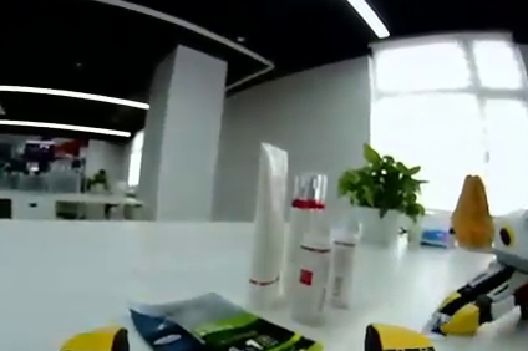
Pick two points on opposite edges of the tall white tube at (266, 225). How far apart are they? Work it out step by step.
True size ≈ 3.6 cm
Opposite edges: (254, 225), (285, 226)
Size in pixels = √((285 − 254)² + (226 − 225)²) = 31 px
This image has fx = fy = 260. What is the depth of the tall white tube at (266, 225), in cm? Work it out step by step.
Distance = focal length × true size ÷ size in pixels = 260 × 3.6 ÷ 31 = 30.2 cm
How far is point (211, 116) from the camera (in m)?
2.883
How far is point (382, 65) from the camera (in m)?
2.136
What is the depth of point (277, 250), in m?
0.293
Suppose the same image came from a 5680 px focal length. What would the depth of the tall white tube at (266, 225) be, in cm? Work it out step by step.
Distance = focal length × true size ÷ size in pixels = 5680 × 3.6 ÷ 31 = 659.6 cm
